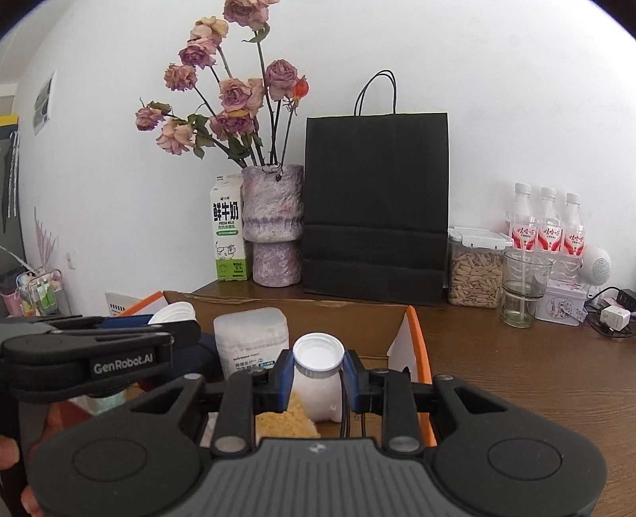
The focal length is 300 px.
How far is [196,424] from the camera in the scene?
0.073 meters

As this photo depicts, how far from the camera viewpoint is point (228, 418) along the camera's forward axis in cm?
6.5

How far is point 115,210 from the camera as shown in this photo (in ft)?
2.889

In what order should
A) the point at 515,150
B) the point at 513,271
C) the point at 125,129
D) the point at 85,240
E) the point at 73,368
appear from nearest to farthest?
the point at 73,368 < the point at 513,271 < the point at 515,150 < the point at 125,129 < the point at 85,240

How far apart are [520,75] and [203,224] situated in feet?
2.814

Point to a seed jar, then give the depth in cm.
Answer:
(475,275), 45.7 cm

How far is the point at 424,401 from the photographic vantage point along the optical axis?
85 mm

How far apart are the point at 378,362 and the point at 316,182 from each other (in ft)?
1.088

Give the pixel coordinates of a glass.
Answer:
(525, 290)

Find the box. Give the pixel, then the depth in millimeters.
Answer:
(418, 330), 260 millimeters

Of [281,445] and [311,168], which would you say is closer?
[281,445]

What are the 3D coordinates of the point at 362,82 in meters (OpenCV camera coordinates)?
(0.091, -0.427, 0.503)

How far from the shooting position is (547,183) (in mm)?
436

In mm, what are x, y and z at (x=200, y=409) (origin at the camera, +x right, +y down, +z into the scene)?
(-36, 37, 79)

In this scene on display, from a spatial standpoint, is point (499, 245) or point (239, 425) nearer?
point (239, 425)

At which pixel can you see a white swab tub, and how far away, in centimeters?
(251,338), 24.9 centimeters

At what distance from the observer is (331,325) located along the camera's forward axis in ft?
1.114

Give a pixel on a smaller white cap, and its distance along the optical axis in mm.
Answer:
(318, 352), 142 mm

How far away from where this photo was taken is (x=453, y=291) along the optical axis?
48.3 cm

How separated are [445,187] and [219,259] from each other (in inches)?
19.14

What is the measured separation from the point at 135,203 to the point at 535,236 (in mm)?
1113

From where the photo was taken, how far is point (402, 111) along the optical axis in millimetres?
500
